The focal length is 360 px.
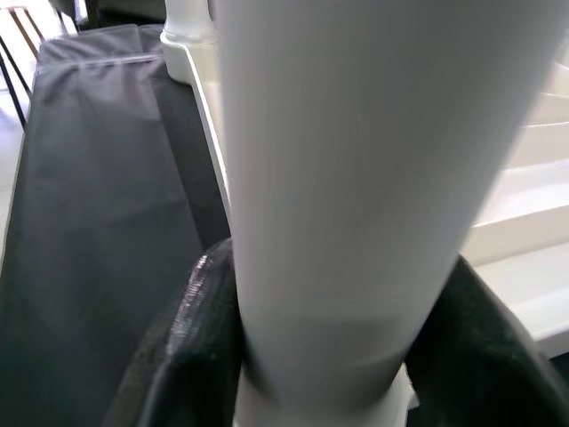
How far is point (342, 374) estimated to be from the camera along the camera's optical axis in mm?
61

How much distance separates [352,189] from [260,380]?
0.042 m

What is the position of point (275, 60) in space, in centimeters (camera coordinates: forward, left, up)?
(4.5, 0.1, 1.9)

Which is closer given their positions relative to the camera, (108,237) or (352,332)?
(352,332)

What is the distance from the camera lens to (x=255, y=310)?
0.060 meters

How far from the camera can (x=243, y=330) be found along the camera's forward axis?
0.065m

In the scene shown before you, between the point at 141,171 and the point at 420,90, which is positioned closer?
the point at 420,90

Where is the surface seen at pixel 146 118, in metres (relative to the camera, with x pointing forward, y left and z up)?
(0.359, 0.138, 0.089)

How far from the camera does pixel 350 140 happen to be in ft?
0.153

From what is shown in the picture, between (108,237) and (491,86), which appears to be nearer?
(491,86)

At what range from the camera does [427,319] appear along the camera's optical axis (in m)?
0.064

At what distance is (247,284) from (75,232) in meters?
0.232

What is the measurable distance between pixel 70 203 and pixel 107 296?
0.305ft

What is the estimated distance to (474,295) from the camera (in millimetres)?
62

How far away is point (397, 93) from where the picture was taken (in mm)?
43

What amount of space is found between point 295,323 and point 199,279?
20mm

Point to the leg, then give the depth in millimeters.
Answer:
(355, 178), 49 millimeters

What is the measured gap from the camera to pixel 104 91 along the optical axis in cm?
39.6
